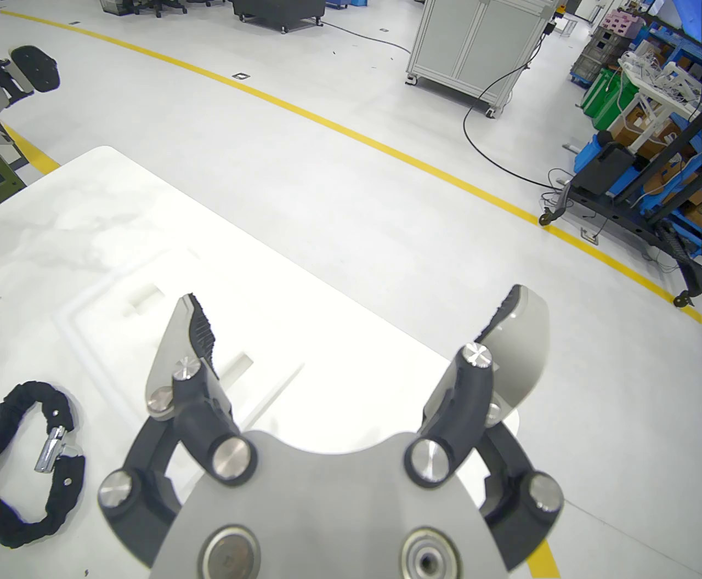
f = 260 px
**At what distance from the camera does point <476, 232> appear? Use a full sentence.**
The z-distance from the camera to point <476, 232> is 1476 millimeters.

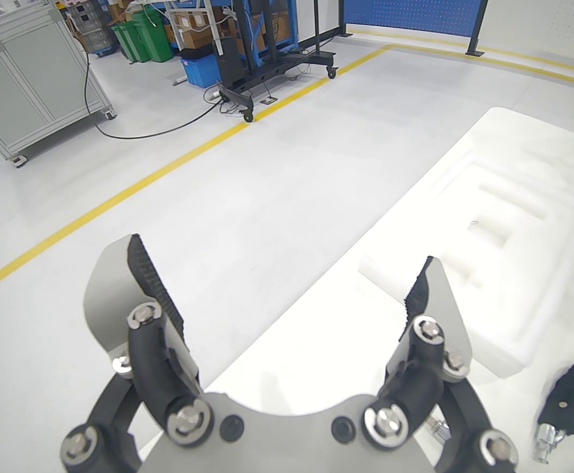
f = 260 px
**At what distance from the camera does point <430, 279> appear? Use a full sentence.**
The z-distance from the camera to point <430, 279> is 100 millimeters.

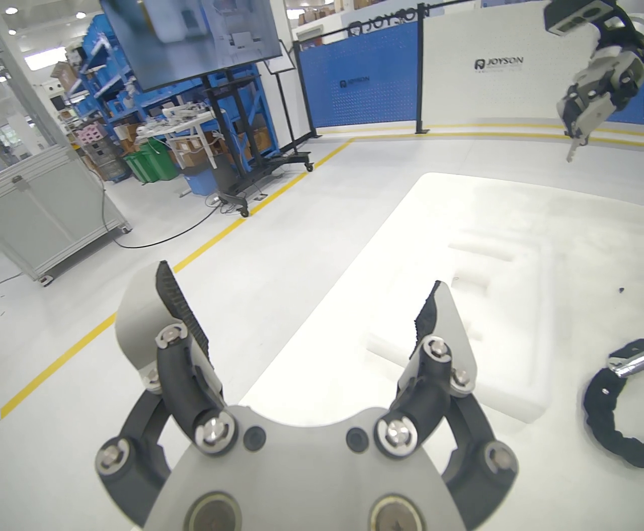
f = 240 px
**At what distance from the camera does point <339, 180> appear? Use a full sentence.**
The z-distance from the camera to point <339, 180> is 2267 millimeters.

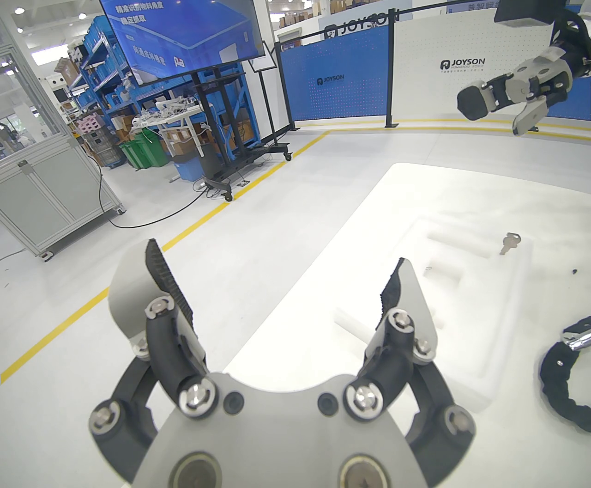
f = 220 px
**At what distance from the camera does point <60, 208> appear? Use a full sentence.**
The z-distance from the camera to point <60, 208> is 2071 millimeters.

